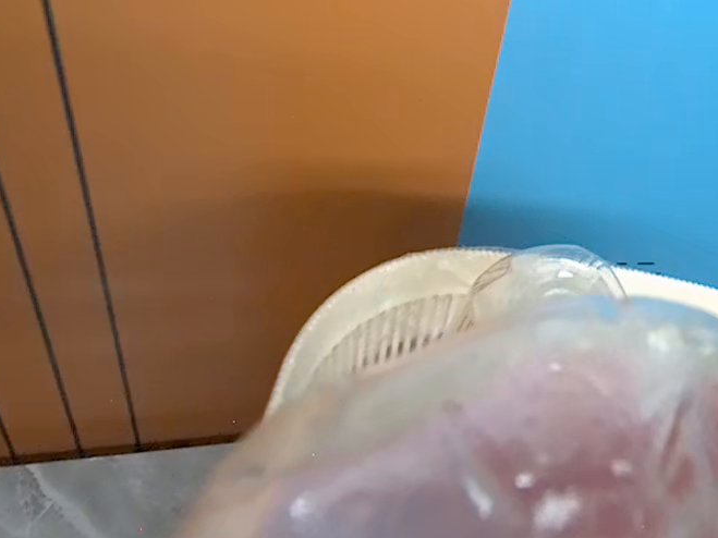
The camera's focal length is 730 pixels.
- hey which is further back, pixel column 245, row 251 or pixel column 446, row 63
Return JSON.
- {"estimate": "pixel column 245, row 251"}
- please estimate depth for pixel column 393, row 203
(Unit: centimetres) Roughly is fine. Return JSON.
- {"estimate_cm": 47}
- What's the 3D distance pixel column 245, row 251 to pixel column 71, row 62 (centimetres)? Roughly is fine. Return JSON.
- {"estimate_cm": 13}
